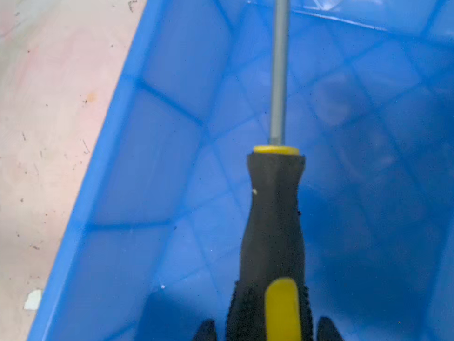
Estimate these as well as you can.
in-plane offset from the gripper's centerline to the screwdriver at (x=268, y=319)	0.003 meters to the right, then 0.018 meters up
